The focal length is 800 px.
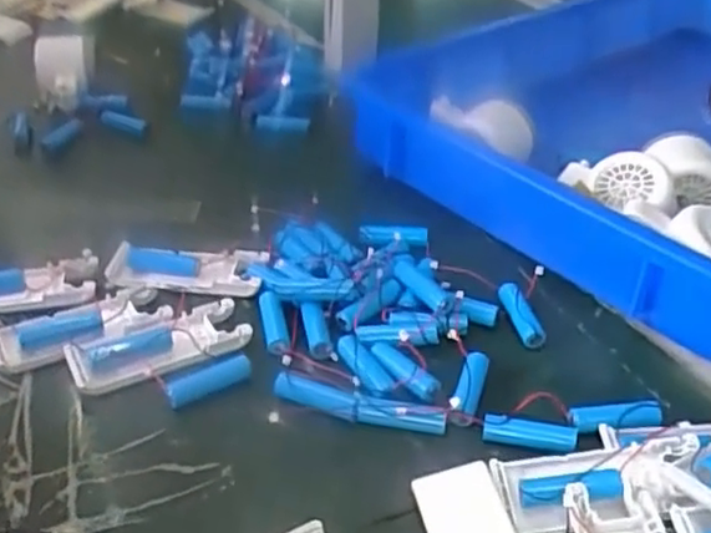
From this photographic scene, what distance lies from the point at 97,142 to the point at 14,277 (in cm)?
23.9

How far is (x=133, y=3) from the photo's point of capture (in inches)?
38.13

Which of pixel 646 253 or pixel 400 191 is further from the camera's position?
pixel 400 191

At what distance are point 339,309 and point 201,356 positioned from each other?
0.302 ft

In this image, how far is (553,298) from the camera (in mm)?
539

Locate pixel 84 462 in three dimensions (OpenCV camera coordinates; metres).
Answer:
(-0.141, 0.102, 0.419)

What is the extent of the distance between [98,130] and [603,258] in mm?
477

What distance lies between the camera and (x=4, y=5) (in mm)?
959

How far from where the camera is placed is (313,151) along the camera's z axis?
70.7 centimetres

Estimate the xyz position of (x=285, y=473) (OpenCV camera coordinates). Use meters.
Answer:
(-0.037, 0.109, 0.421)

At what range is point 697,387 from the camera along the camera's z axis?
46.6 cm

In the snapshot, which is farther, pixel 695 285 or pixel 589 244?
pixel 589 244

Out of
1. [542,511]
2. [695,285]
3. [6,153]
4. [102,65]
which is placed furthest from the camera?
[102,65]

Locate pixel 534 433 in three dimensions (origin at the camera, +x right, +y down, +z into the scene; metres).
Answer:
(0.097, 0.090, 0.432)

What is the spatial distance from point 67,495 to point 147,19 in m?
0.68

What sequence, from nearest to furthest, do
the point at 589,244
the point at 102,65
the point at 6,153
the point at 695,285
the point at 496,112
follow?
the point at 695,285, the point at 589,244, the point at 496,112, the point at 6,153, the point at 102,65

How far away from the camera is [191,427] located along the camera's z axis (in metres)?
0.45

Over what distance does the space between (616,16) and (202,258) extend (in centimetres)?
59.2

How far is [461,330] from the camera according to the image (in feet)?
1.65

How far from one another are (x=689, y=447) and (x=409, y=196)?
0.30 m

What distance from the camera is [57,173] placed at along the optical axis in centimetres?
69.0

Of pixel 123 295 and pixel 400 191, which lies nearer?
pixel 123 295

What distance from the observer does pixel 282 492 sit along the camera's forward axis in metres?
0.41
